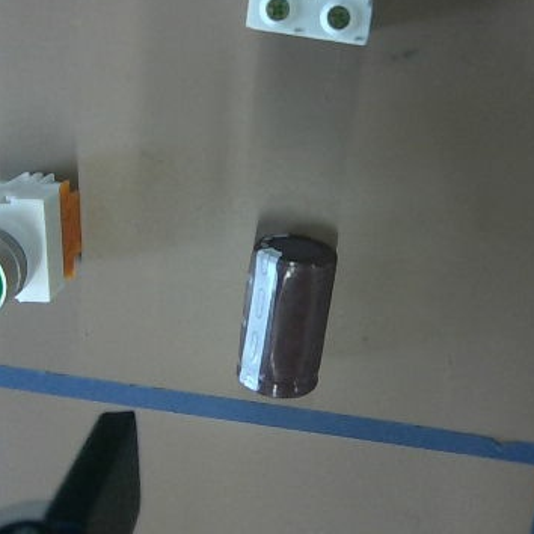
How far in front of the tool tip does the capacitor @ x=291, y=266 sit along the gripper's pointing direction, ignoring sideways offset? 8 centimeters
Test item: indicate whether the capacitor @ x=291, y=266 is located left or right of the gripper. Left
